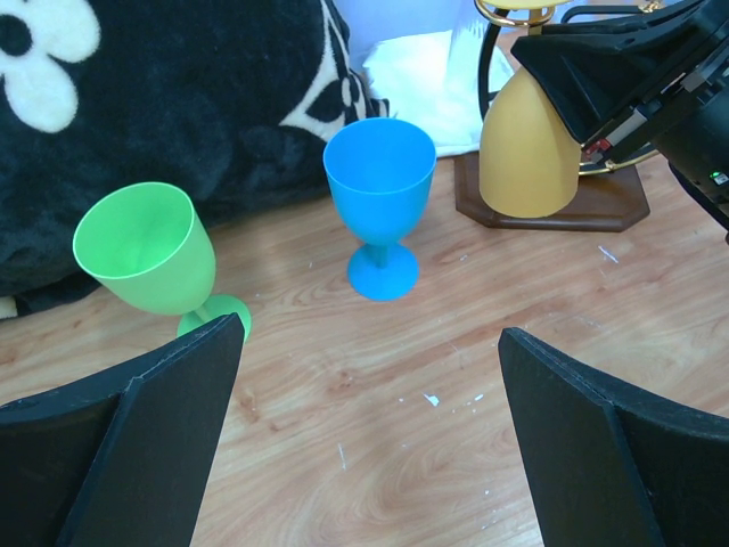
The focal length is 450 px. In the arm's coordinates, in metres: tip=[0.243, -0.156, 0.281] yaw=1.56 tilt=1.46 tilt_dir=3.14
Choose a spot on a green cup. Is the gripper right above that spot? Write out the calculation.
Green cup: at (142, 242)
Going straight down, the gripper lands at: (382, 478)
Error right in the image ≈ -0.195 m
Error up in the image ≈ 0.152 m
Image right, in the arm's axes = (cos(yaw), sin(yaw)) = (cos(1.56), sin(1.56)) = (0.011, 1.000)
Image up, in the arm's axes = (-sin(yaw), cos(yaw)) = (-1.000, 0.011)
Move = error right × image right + error up × image up = -0.195 × (0.011, 1.000) + 0.152 × (-1.000, 0.011) = (-0.154, -0.193) m
Goal = tip + move = (0.243, -0.156) + (-0.154, -0.193) = (0.089, -0.349) m
Length of the move = √((-0.154)² + (-0.193)²) = 0.247 m
Lined up (within 0.02 m)? 0.247 ≥ 0.02, so no
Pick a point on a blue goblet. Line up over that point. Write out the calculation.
Blue goblet: at (381, 160)
Going straight down, the gripper lands at: (382, 478)
Error right in the image ≈ -0.001 m
Error up in the image ≈ 0.227 m
Image right, in the arm's axes = (cos(yaw), sin(yaw)) = (cos(1.56), sin(1.56)) = (0.011, 1.000)
Image up, in the arm's axes = (-sin(yaw), cos(yaw)) = (-1.000, 0.011)
Move = error right × image right + error up × image up = -0.001 × (0.011, 1.000) + 0.227 × (-1.000, 0.011) = (-0.227, 0.001) m
Goal = tip + move = (0.243, -0.156) + (-0.227, 0.001) = (0.016, -0.155) m
Length of the move = √((-0.227)² + 0.001²) = 0.227 m
Lined up already (within 0.02 m)? 0.227 ≥ 0.02, so no
